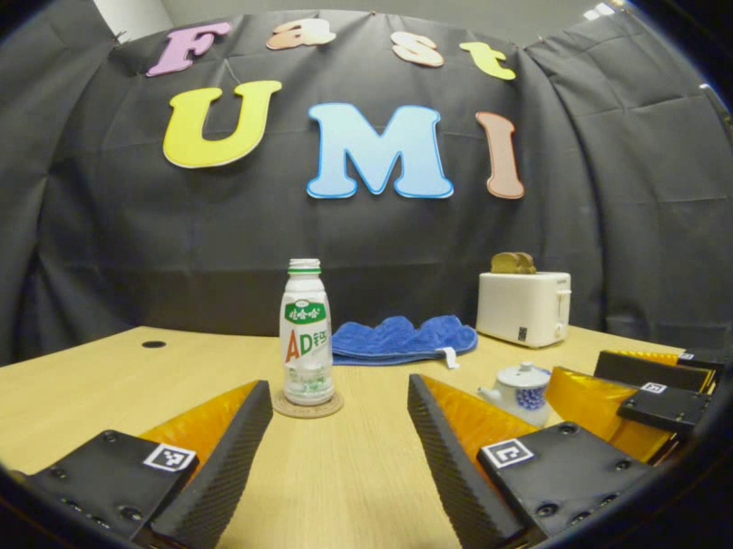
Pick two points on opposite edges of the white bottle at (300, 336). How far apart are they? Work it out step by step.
Physical span ≈ 5.7 cm
Edge pixels: (280, 338), (331, 334)
Span in the image = sqrt((331 - 280)^2 + (338 - 334)^2) = 51 px
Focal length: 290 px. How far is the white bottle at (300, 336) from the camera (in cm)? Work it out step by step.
Depth = focal length * physical span / span in the image = 290 * 5.7 / 51 = 32.4 cm
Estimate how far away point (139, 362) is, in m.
0.411
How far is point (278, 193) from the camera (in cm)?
64.8
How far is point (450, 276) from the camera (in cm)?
65.4
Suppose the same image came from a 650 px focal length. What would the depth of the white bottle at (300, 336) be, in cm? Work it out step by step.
Depth = focal length * physical span / span in the image = 650 * 5.7 / 51 = 72.6 cm
